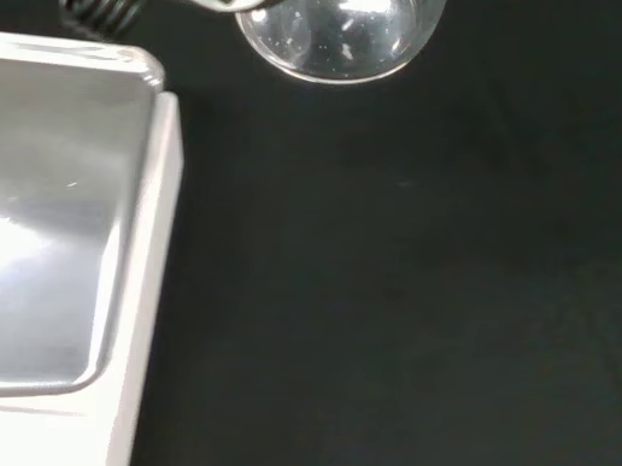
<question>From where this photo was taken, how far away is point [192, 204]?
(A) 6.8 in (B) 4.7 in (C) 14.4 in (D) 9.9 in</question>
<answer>C</answer>
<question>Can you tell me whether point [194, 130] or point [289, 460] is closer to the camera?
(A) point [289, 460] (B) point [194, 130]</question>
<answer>A</answer>
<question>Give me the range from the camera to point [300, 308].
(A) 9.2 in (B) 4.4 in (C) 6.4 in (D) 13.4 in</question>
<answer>D</answer>
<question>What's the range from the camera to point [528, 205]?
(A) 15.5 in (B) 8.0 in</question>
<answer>A</answer>
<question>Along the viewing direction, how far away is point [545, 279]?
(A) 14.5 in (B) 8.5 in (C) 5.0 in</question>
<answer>A</answer>
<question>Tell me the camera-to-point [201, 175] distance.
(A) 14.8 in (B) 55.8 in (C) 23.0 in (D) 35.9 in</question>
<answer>A</answer>
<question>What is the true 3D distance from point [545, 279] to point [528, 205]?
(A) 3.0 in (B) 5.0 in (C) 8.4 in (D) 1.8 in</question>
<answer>D</answer>
